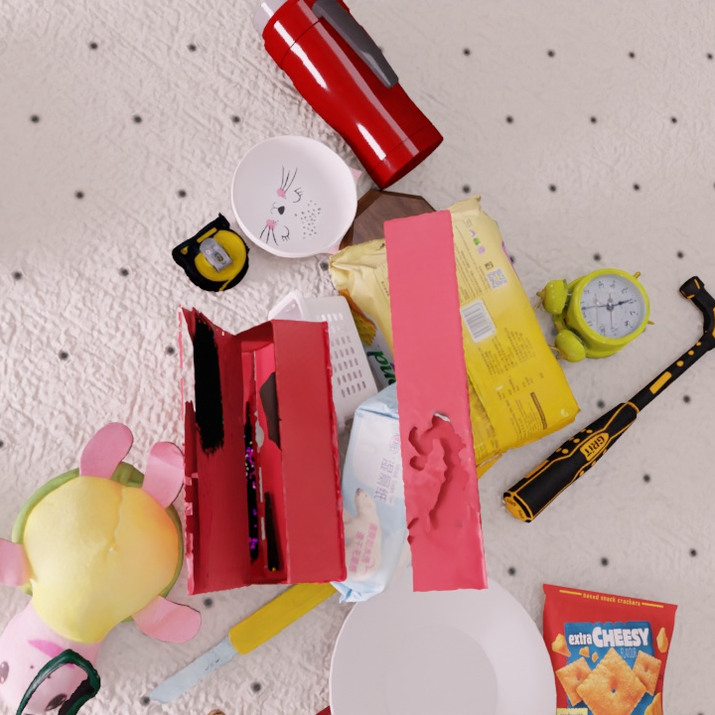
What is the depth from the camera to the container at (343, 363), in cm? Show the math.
Edges: (294, 289), (366, 400)
Actual span across the line of sight ≈ 11.7 cm
Span in pixels = √((366 - 294)² + (400 - 289)²) = 132 px
Focal length ≈ 910 px
Distance from the camera = focal length × actual span / span in pixels = 910 × 11.7 / 132 = 80.7 cm
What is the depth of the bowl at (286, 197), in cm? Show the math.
Edges: (230, 197), (358, 197)
Actual span across the line of sight ≈ 11.9 cm
Span in pixels = 358 - 230 = 128 px
Distance from the camera = focal length × actual span / span in pixels = 910 × 11.9 / 128 = 84.6 cm
